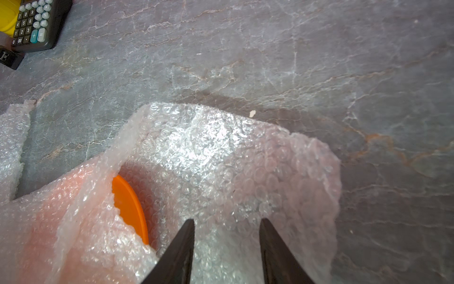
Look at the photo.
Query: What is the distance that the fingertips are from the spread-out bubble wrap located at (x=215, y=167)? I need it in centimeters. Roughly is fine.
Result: roughly 6 centimeters
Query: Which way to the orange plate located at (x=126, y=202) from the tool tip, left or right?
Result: left
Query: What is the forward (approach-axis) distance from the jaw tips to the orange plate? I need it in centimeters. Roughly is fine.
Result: roughly 5 centimeters
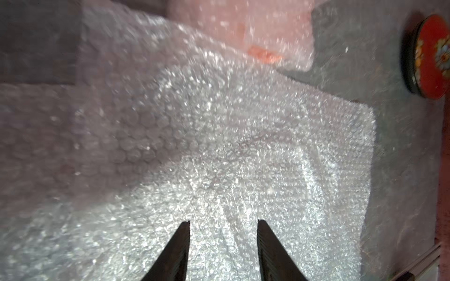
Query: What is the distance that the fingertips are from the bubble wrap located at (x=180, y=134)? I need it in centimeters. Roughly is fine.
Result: roughly 9 centimeters
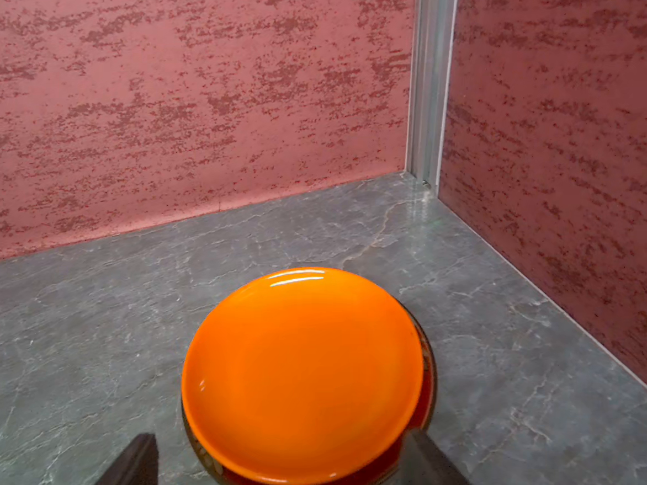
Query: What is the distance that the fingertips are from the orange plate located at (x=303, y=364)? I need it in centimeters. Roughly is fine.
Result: roughly 16 centimeters
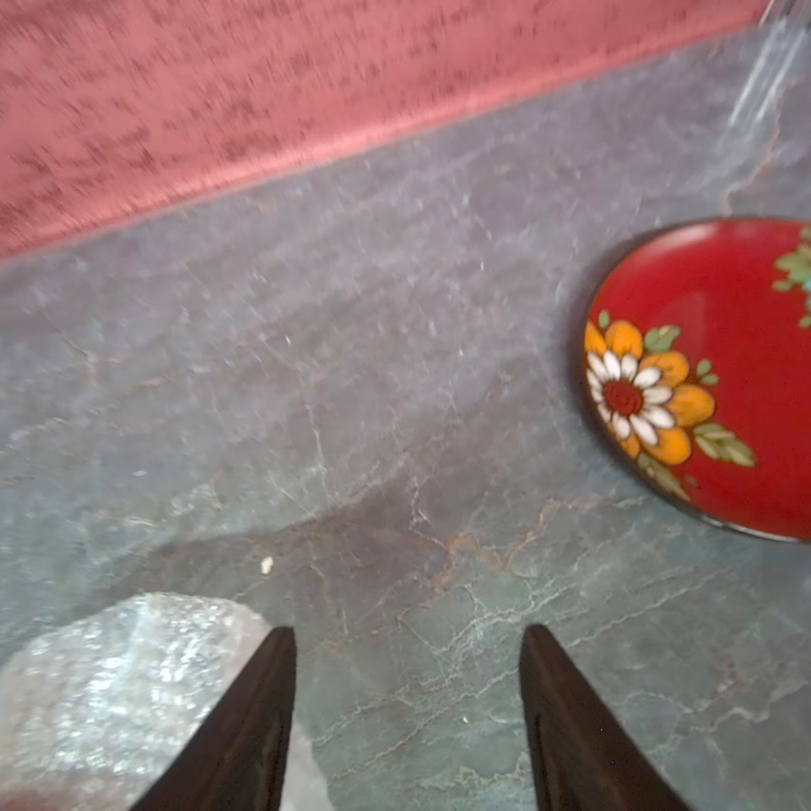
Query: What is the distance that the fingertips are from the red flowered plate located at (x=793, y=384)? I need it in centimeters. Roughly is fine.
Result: roughly 23 centimeters
